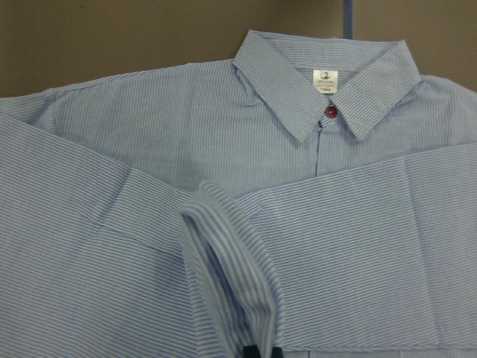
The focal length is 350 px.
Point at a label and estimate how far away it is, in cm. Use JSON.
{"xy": [325, 80], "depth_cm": 35.6}
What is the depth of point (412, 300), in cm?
31.4
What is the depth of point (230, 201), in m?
0.200
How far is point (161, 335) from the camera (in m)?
0.298
